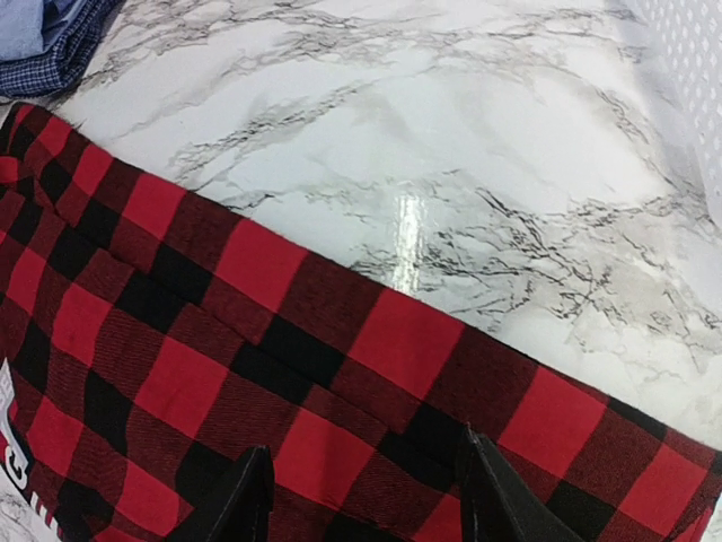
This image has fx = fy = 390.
**Is the plaid cloth seen at (176, 338) leftwards compared to the claw?**
yes

**How much does the wrist need to advance for the fingertips to be even with the plaid cloth seen at (176, 338)? Tell me briefly.**
8.3 centimetres more.

